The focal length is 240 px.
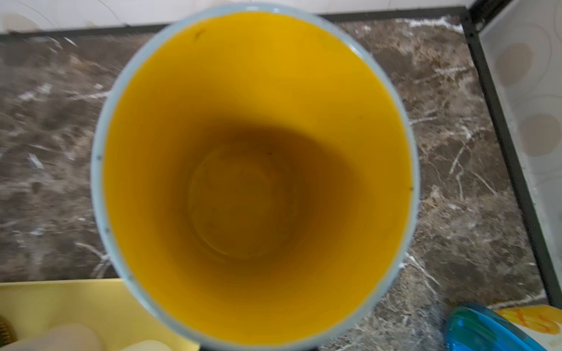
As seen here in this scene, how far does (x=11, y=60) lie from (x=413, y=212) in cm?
54.8

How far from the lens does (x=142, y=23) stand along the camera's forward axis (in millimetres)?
387

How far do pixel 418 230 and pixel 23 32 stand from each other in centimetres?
65.9

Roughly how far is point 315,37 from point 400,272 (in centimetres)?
30.6

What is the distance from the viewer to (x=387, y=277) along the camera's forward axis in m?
0.060

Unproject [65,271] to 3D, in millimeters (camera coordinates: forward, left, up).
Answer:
(270, 261, -109)

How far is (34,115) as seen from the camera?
1.034ft

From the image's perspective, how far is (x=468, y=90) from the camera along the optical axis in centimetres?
37.5

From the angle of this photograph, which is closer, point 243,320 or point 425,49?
point 243,320

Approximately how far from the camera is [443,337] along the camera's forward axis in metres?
0.289

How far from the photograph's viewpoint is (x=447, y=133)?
0.355 metres

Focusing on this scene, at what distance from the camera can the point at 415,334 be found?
0.288 m

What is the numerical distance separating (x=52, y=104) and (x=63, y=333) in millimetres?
285

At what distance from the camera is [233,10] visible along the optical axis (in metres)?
0.061

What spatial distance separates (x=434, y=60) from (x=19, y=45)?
2.079 feet

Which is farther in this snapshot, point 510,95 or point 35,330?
point 510,95

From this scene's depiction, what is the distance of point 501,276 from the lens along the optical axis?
12.26 inches

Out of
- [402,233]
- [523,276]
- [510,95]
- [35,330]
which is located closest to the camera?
[402,233]

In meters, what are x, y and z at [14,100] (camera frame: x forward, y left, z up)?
(0.318, 0.388, 0.102)

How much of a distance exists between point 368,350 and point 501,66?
460 millimetres

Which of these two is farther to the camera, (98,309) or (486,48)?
(486,48)

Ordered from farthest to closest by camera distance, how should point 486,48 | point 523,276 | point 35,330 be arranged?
1. point 486,48
2. point 523,276
3. point 35,330

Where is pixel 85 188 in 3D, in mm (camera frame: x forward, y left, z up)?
(296, 258, -16)
